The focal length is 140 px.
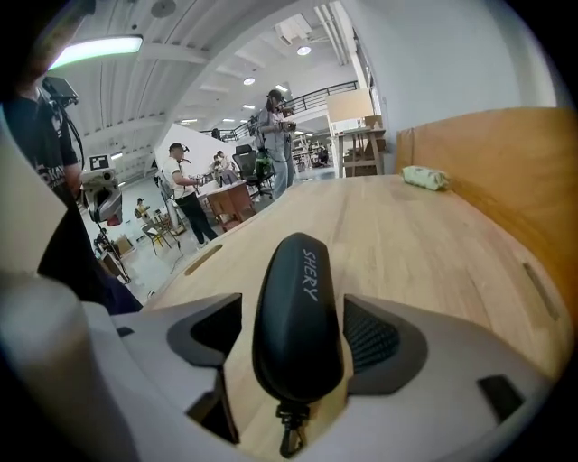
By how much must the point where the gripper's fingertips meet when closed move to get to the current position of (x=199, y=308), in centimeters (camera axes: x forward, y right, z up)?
(-3.8, -4.9, 0.3)

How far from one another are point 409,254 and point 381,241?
5.2 centimetres

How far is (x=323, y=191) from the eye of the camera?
1.729 ft

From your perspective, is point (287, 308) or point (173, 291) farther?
point (173, 291)

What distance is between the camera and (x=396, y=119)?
936 mm

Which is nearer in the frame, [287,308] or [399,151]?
[287,308]

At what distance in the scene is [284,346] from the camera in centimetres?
7.2

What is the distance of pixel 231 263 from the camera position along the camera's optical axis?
25.4 cm

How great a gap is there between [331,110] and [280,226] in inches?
124.05

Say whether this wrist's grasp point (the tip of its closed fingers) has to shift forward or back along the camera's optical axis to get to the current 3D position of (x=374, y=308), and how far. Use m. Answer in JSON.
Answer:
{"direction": "back", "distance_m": 0.034}

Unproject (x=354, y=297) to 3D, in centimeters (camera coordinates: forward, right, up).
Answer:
(9.5, 5.1, -5.5)

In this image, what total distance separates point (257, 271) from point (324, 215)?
0.713 ft

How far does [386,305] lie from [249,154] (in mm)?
2831

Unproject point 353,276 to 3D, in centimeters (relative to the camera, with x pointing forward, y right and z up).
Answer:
(16.6, 8.5, -6.4)

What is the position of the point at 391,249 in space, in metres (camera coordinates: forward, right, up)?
(0.185, 0.161, -0.033)

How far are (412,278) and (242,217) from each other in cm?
204.1

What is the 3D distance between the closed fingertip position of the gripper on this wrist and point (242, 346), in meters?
0.088

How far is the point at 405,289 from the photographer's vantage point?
12.5 centimetres

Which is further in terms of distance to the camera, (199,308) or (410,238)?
(410,238)

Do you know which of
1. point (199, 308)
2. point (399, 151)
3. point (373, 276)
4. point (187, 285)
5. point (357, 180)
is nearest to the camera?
point (199, 308)

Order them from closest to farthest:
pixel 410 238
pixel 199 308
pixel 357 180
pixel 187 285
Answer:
pixel 199 308
pixel 410 238
pixel 187 285
pixel 357 180

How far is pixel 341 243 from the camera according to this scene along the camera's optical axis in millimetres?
232

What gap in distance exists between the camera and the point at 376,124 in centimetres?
150.8

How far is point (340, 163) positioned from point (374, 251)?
1.390 meters

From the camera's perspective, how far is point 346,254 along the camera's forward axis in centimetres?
20.4

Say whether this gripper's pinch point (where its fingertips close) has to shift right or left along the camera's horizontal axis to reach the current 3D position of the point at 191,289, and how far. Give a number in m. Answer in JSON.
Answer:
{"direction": "left", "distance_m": 0.175}

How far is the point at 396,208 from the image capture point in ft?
0.925
